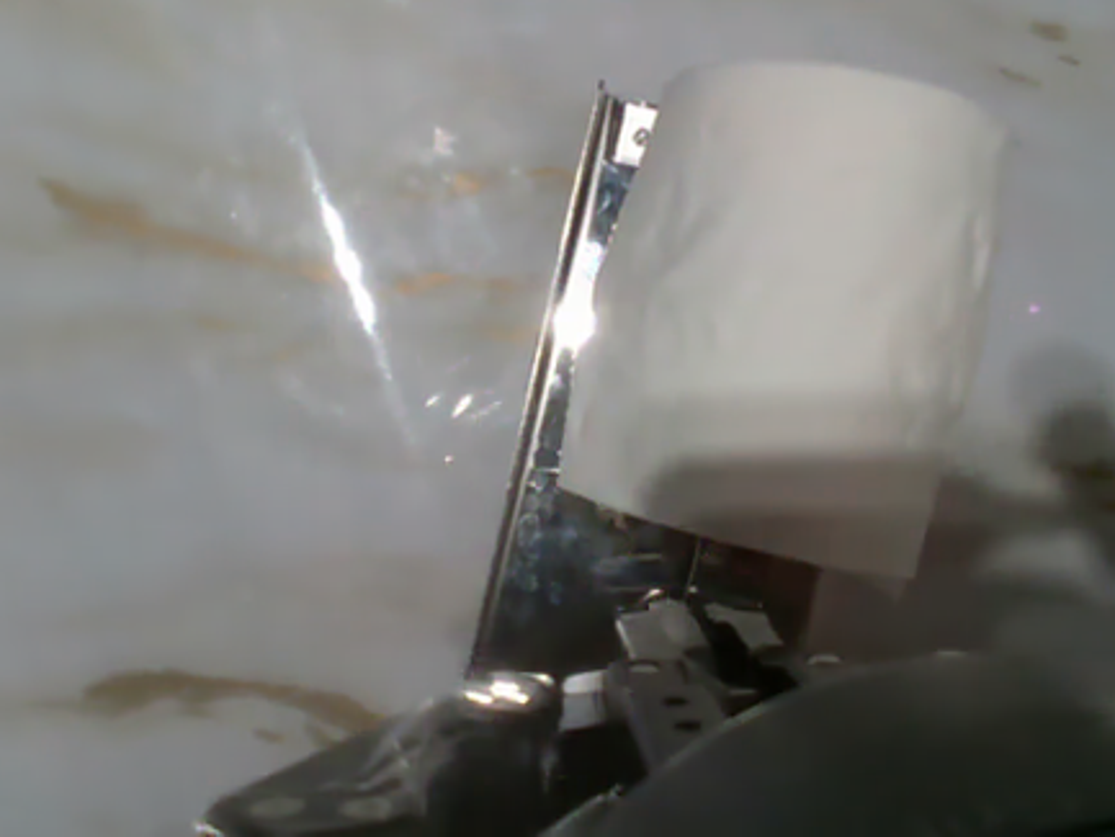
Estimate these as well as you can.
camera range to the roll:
25.4 cm
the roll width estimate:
8.9 cm
